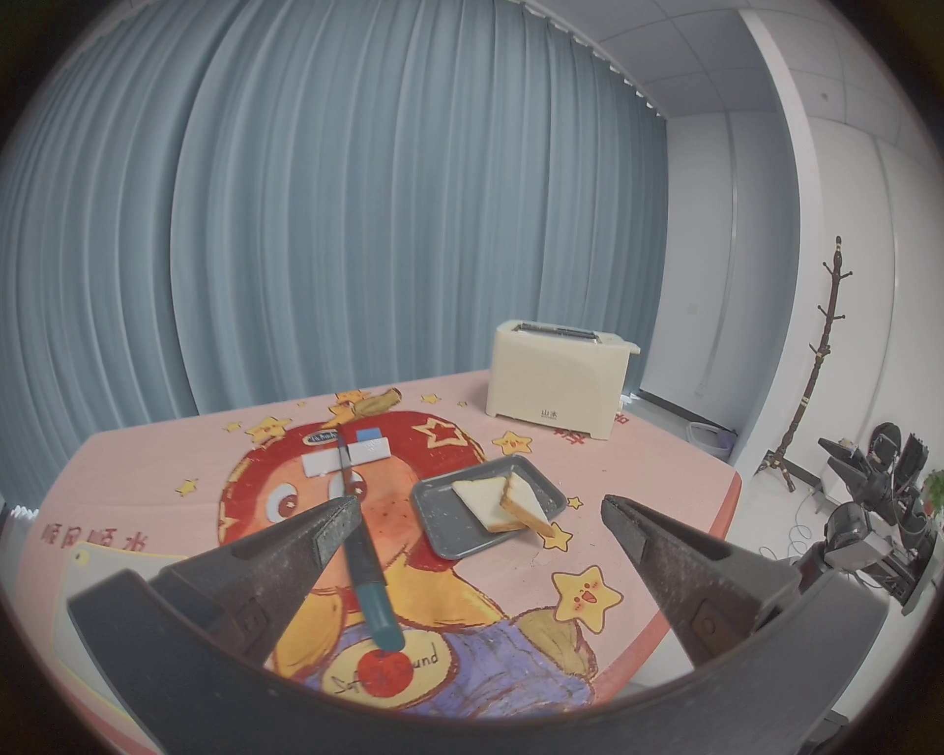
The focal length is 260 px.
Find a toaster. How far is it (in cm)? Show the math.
Location: (555, 376)
Edge pixels: (492, 361), (622, 389)
Span in pixels = sqrt((622 - 492)^2 + (389 - 361)^2) = 133 px
True span: about 21.6 cm
Distance = focal length * true span / span in pixels = 260 * 21.6 / 133 = 42.2 cm
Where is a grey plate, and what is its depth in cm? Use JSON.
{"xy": [457, 536], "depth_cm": 22.7}
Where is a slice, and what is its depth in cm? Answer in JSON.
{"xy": [480, 494], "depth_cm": 27.0}
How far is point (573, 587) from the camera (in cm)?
18.0
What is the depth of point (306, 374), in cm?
89.8
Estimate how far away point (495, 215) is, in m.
1.058
